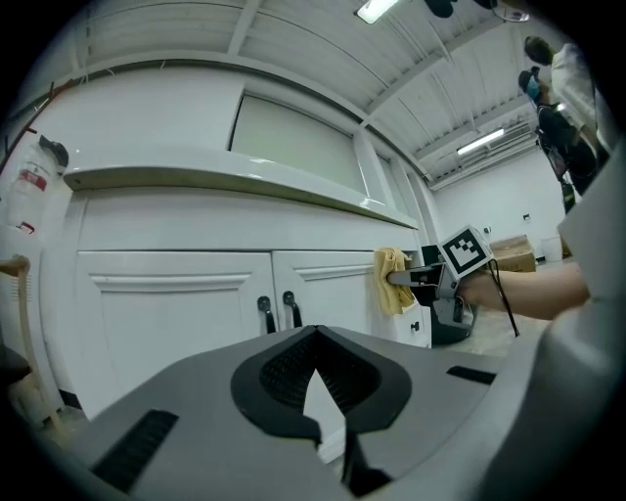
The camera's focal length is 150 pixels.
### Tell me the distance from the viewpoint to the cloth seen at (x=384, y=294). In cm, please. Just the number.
30.3

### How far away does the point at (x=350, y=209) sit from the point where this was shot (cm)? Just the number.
32.7

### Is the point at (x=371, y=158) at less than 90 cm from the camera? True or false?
false

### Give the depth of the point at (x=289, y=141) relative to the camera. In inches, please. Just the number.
47.1

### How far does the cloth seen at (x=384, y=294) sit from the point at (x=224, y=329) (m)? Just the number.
0.309

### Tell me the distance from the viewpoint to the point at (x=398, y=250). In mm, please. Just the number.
300

